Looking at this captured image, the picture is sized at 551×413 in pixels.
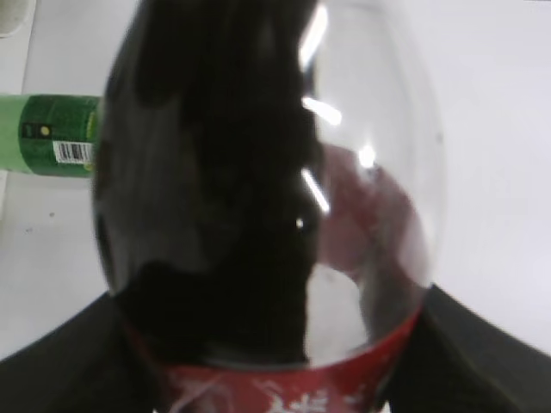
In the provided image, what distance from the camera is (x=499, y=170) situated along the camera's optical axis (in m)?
0.39

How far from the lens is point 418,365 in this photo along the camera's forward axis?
83 mm

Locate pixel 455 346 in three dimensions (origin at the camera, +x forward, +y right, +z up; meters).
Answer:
(0.072, 0.030, -0.026)

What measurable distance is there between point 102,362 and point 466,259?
37.7 centimetres

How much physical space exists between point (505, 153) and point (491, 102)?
1.90 inches

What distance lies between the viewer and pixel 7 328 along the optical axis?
38.8 cm

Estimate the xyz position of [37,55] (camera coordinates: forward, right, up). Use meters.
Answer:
(0.395, -0.223, 0.126)

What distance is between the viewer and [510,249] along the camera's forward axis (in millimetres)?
386

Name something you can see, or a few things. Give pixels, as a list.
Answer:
- tall clear plastic cola bottle (258, 199)

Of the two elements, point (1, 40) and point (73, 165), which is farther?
point (1, 40)

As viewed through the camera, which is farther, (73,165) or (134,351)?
(73,165)

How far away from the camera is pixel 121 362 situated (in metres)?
0.08

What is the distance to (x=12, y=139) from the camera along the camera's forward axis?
0.28 meters

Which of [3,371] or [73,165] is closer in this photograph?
[3,371]

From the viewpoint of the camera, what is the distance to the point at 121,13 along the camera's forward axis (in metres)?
0.41

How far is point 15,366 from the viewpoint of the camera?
0.07 meters

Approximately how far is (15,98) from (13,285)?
0.19 m

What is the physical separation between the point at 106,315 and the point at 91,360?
1.5 centimetres
